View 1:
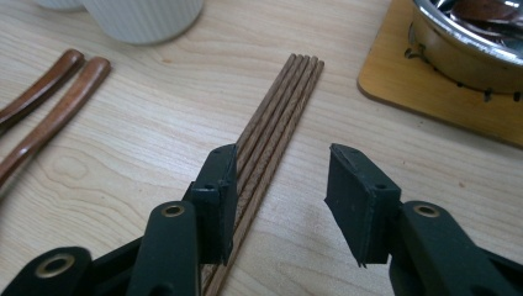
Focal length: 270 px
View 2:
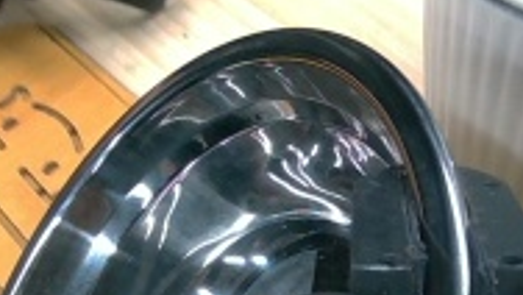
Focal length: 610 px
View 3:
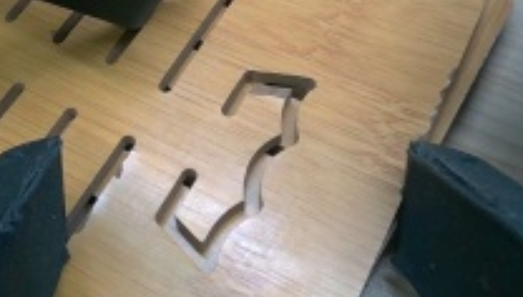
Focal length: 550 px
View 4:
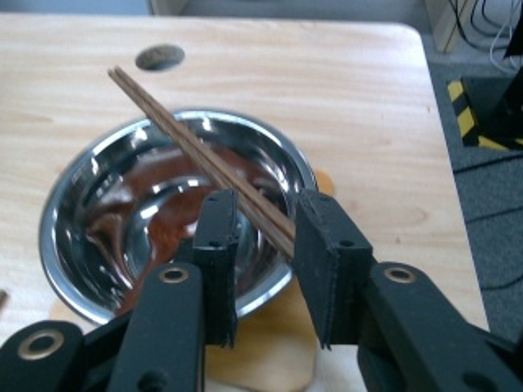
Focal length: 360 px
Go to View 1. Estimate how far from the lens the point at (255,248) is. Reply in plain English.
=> The point at (255,248) lies at roughly 133 mm from the camera.
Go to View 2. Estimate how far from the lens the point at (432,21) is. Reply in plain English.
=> The range from the camera to the point at (432,21) is 152 mm.
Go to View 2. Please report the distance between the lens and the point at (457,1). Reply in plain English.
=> The point at (457,1) appears at a camera distance of 132 mm.
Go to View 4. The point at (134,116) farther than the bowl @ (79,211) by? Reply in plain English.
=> The offset in depth of the point at (134,116) relative to the bowl @ (79,211) is 109 mm.
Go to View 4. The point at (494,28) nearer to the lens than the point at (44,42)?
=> No
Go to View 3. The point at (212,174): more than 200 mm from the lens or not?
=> No
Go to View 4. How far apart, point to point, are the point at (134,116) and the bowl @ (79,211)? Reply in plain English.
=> The 3D distance between the point at (134,116) and the bowl @ (79,211) comes to 133 mm.
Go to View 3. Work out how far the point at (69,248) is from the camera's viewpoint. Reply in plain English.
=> The depth of the point at (69,248) is 93 mm.
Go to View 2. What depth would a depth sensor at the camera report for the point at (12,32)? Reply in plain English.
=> The photo places the point at (12,32) at a depth of 292 mm.
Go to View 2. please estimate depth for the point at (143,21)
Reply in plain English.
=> Looking through the camera, the point at (143,21) is about 292 mm away.
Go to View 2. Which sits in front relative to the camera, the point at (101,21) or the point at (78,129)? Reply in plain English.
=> For the point at (101,21) versus the point at (78,129), closer to the camera is the point at (78,129).
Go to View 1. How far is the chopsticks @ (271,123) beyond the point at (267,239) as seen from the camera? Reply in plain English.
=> The range offset of the chopsticks @ (271,123) beyond the point at (267,239) is 25 mm.
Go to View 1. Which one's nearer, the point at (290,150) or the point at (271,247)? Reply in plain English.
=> In the depth comparison of the point at (290,150) and the point at (271,247), the closer one is the point at (271,247).
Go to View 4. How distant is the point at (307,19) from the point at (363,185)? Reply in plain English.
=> Taking depth into account, the point at (363,185) and the point at (307,19) are 1619 mm apart.
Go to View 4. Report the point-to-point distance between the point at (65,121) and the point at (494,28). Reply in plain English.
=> In the real scene, the point at (65,121) and the point at (494,28) are separated by 1746 mm, point to point.
